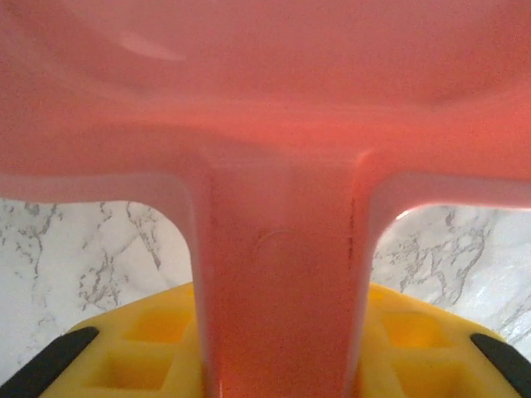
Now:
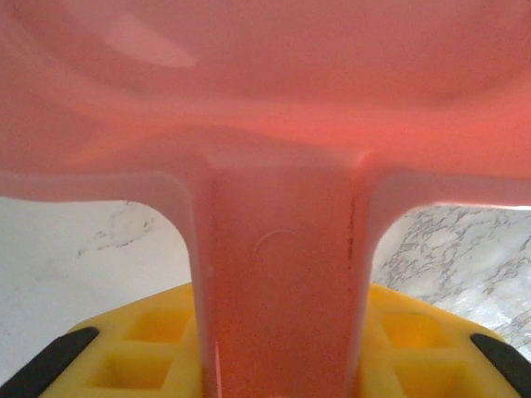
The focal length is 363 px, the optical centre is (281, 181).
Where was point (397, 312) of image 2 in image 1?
on the gripper
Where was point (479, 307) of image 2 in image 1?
hidden
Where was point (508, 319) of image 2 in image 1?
hidden
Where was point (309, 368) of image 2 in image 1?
moved
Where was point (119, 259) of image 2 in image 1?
hidden
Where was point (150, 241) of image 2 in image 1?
hidden
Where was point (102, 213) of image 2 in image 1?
[22, 334]
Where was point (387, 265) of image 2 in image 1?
hidden
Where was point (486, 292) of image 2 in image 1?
hidden
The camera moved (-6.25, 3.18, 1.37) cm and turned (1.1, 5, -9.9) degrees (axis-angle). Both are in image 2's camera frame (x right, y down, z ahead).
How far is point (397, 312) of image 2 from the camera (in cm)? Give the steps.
In image 1: it moves with the camera, so can't triangulate
Depth ≈ 7.0 cm
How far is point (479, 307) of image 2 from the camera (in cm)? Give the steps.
In image 1: hidden, so can't triangulate
Depth ≈ 14.7 cm
